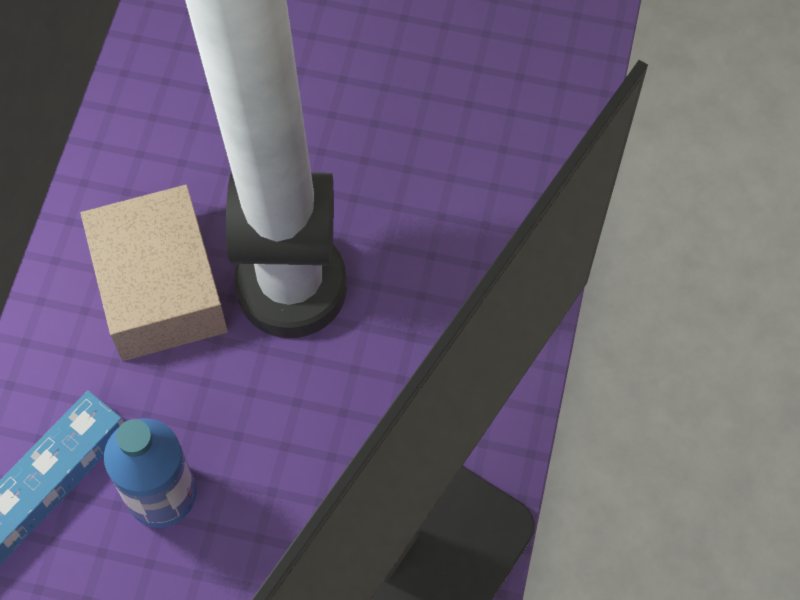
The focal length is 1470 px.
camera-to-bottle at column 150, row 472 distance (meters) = 1.30
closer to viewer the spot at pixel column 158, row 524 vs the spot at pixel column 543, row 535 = spot at pixel column 158, row 524
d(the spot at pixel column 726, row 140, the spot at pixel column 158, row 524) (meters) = 1.49
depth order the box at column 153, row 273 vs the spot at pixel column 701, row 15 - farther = spot at pixel column 701, row 15
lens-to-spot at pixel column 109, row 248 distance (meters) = 1.46
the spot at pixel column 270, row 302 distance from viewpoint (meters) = 1.48
